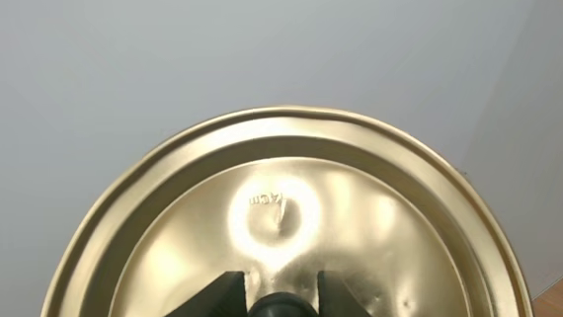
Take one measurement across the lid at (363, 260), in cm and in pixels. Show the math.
Physical size: about 15.5 cm
Edge pixels: (79, 228), (523, 279)
Apparent size = sqrt((523 - 79)^2 + (279 - 228)^2) = 447 px
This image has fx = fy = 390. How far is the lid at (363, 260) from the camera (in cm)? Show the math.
Depth = focal length * physical size / apparent size = 390 * 15.5 / 447 = 13.5 cm
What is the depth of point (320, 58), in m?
0.418
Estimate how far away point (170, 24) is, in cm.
36.0
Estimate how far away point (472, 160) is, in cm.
52.5
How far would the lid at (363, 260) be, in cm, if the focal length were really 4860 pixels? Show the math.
Depth = focal length * physical size / apparent size = 4860 * 15.5 / 447 = 168.5 cm
